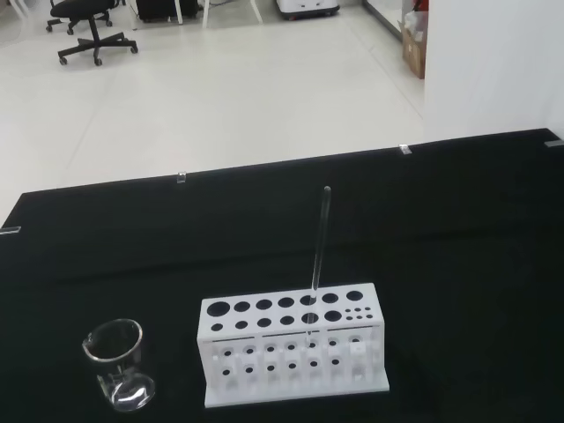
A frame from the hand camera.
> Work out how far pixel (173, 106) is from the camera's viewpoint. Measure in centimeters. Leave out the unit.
339.0
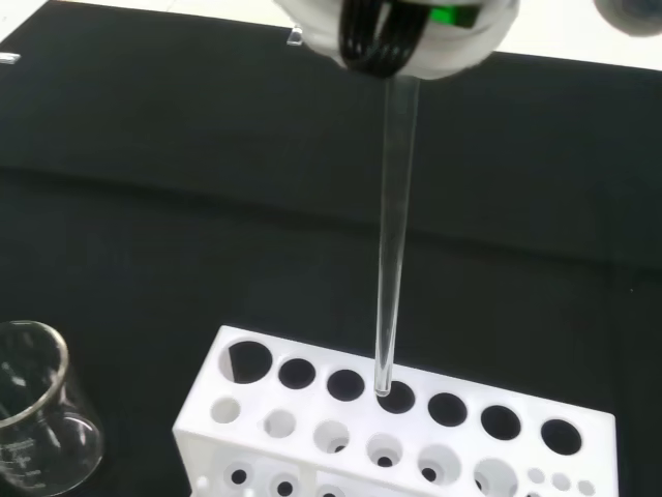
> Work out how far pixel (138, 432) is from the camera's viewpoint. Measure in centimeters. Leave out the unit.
42.3
